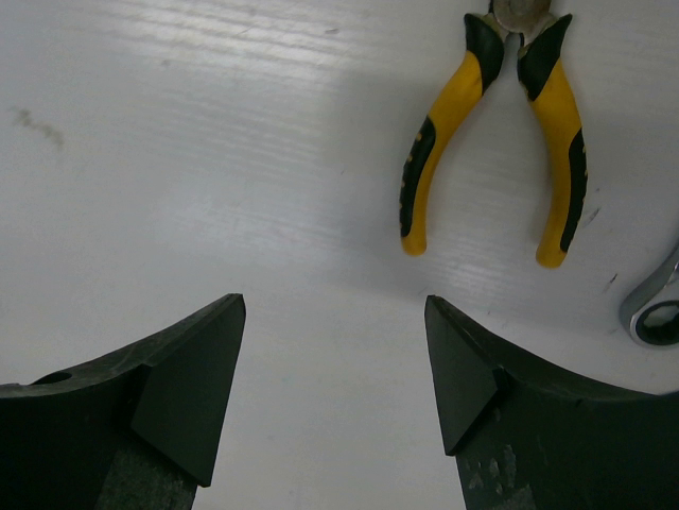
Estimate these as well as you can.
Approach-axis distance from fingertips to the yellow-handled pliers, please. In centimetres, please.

Approximately 8 cm

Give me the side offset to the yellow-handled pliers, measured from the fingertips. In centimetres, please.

Right by 7 cm

